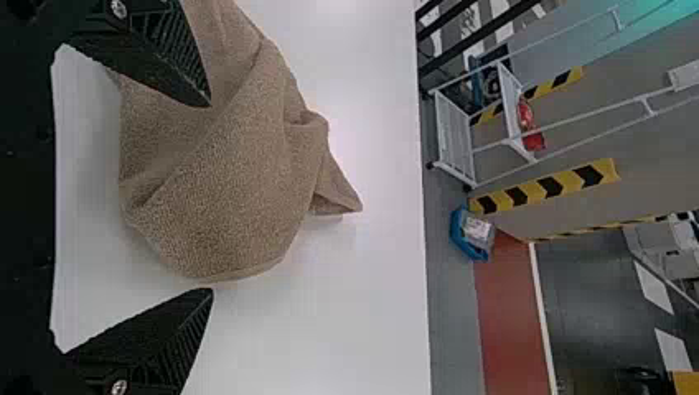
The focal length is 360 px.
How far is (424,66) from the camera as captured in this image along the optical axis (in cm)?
226.1

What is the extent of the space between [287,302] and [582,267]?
403.7 centimetres

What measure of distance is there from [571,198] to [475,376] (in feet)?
3.645

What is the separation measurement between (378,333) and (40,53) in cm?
36.5

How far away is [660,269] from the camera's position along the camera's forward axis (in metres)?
6.137

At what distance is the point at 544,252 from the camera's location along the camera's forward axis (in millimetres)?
2992

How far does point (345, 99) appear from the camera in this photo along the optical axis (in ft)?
1.534

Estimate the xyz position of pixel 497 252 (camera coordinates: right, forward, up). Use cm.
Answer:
(95.7, 240.5, -38.3)

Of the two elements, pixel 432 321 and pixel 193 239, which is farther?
pixel 432 321

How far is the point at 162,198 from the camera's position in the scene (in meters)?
0.241

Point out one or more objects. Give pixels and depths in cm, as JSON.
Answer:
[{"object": "towel", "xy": [238, 180], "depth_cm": 25.9}]

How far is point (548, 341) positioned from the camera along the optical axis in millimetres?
2533

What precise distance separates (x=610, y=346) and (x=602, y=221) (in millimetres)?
1963

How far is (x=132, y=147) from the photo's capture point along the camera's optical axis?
271 mm

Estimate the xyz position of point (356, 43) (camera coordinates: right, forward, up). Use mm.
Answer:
(3, 523, 224)

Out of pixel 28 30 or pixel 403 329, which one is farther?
pixel 403 329

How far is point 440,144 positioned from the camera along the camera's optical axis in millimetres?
2136

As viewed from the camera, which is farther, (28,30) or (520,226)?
(520,226)
